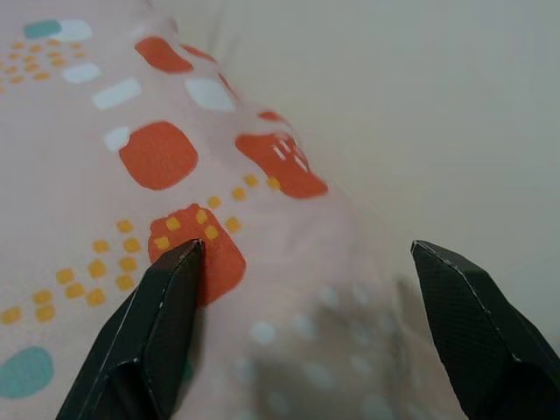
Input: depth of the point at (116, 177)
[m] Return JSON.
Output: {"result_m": 0.123}
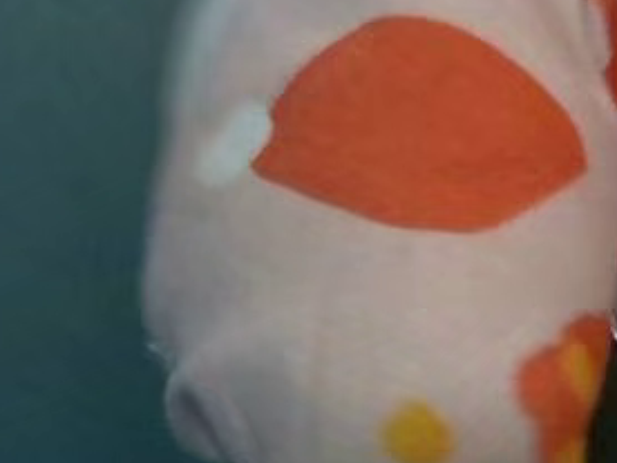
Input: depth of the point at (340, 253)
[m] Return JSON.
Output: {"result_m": 0.067}
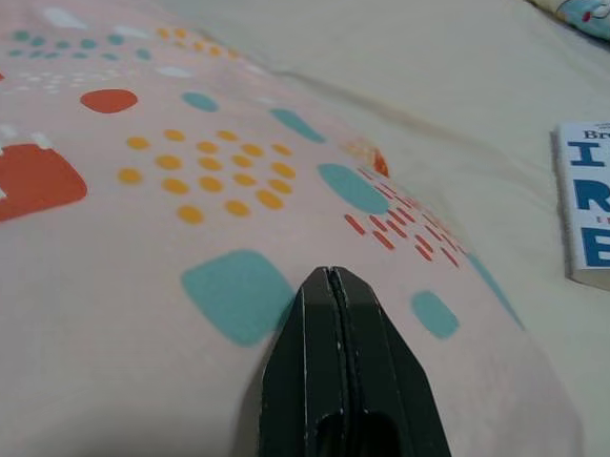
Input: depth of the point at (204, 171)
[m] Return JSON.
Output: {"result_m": 0.131}
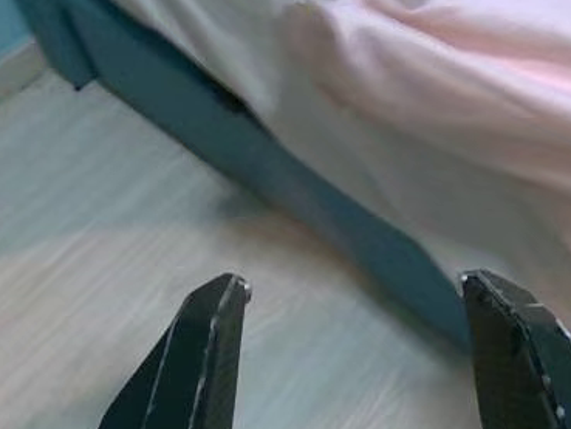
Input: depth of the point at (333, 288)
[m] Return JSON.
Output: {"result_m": 0.814}
